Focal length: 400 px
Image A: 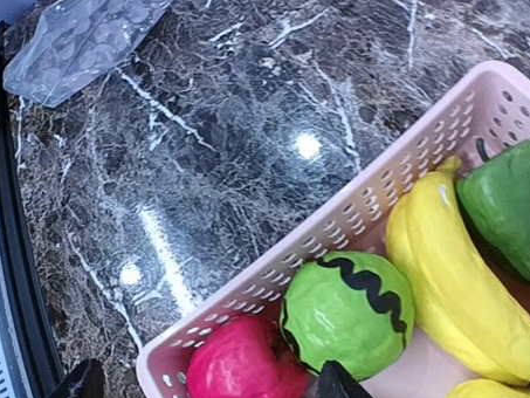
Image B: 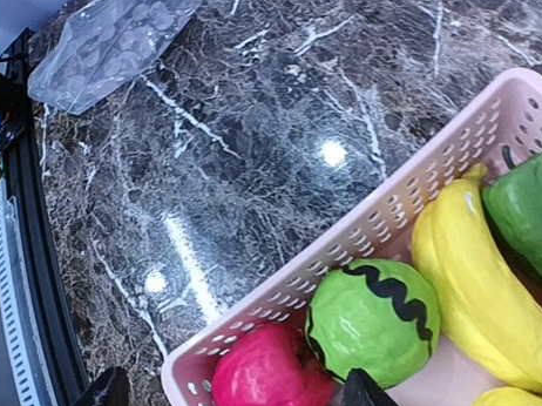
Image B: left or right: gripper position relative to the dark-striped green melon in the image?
left
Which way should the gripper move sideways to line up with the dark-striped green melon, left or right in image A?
right
